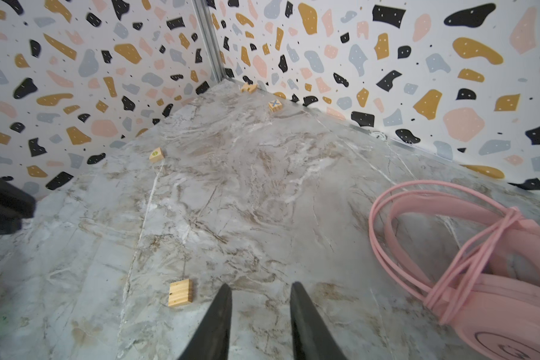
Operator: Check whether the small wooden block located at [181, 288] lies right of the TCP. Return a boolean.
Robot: false
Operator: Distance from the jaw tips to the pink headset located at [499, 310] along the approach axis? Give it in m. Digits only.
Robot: 0.050
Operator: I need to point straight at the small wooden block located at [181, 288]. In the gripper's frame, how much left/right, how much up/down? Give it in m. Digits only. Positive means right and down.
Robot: (-0.118, 0.187)
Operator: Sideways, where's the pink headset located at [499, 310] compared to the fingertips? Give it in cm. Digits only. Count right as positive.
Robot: 22.0
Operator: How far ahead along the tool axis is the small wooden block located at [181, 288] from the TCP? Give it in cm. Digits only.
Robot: 14.1
